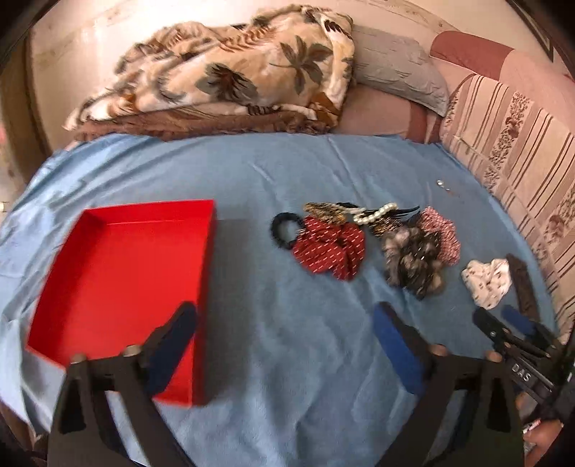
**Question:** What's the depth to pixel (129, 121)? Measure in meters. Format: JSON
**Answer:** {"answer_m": 0.436}

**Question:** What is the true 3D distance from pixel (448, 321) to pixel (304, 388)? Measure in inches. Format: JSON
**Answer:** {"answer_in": 7.6}

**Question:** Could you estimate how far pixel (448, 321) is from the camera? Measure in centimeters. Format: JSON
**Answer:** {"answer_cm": 20.6}

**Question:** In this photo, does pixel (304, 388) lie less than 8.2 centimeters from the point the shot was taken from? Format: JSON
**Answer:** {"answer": false}

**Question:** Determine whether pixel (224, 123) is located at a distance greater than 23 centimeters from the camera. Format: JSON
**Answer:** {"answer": true}

